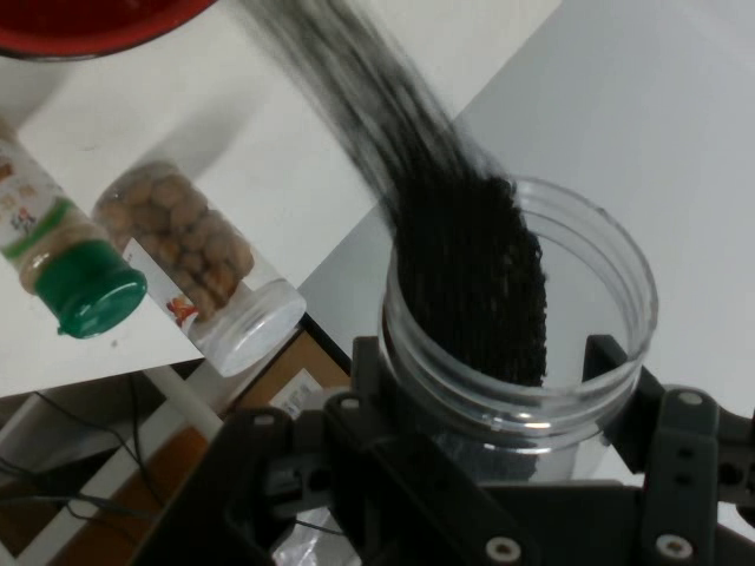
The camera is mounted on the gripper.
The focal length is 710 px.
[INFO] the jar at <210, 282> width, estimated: 6.0 cm
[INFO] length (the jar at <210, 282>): 13.1 cm
